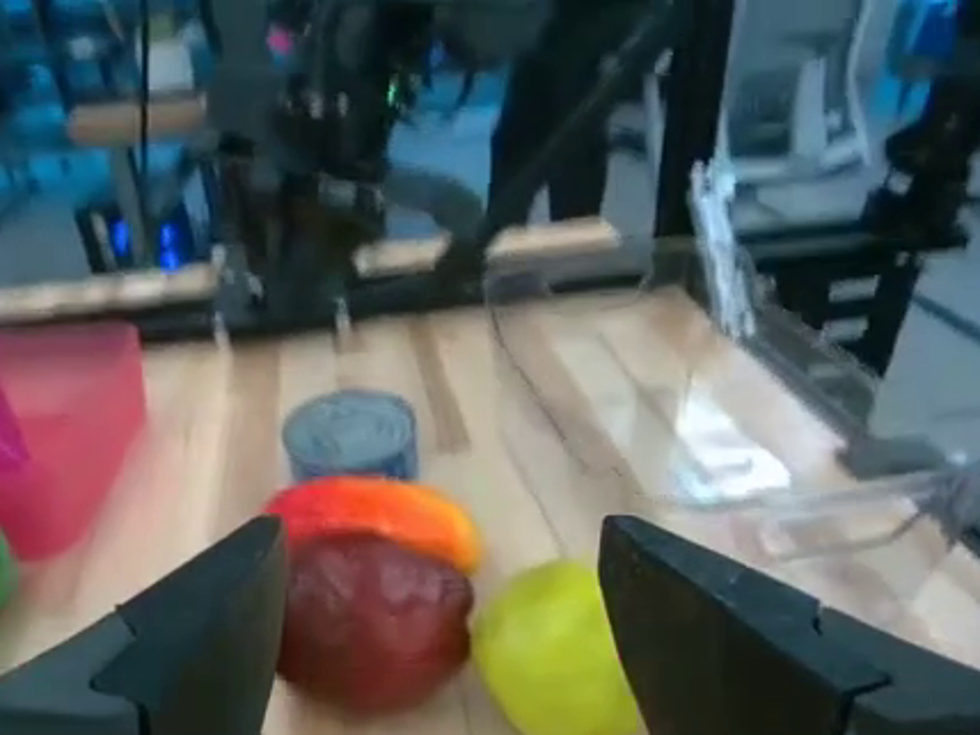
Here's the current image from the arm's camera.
the orange-red pepper offset from the jaw tips along pointing direction ... 0.23 m.
the dark red fruit at <376, 642> offset from the jaw tips along pointing direction ... 0.15 m.
jaw alignment to the dark red fruit at <376, 642> ... Left by 0.01 m and down by 0.13 m.
